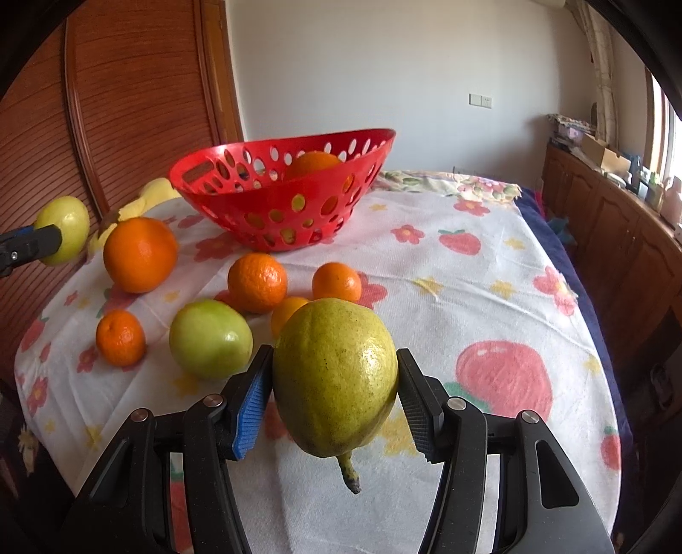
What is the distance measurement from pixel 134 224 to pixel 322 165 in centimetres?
20.4

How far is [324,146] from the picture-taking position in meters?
0.338

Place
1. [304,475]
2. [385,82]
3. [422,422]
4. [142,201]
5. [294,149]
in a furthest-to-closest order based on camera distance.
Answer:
1. [385,82]
2. [142,201]
3. [294,149]
4. [304,475]
5. [422,422]

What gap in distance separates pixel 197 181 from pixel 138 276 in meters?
0.135

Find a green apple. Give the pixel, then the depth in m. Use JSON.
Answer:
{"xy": [210, 338], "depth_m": 0.133}

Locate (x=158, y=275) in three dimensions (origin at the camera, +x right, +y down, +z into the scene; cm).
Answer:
(-17.4, -0.6, 21.8)

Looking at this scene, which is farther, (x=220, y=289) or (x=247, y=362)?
(x=220, y=289)

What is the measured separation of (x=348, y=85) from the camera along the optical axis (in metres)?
1.538

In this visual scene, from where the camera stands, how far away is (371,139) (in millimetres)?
286

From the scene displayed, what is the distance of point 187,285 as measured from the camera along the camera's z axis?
0.771 feet

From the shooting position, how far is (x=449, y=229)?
277 mm

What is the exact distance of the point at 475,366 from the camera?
0.483 ft

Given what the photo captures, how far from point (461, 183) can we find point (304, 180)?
44.74 inches

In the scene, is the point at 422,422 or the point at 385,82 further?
the point at 385,82

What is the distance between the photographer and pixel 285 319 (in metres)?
0.156

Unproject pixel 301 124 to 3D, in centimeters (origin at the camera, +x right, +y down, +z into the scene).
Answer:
(-26.8, -128.4, 184.9)

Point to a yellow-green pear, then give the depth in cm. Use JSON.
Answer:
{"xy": [336, 340], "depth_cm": 8.9}

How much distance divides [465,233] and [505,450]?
257 millimetres

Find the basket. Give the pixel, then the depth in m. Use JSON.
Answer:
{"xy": [281, 222], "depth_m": 0.209}

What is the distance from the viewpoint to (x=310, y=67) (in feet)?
4.901
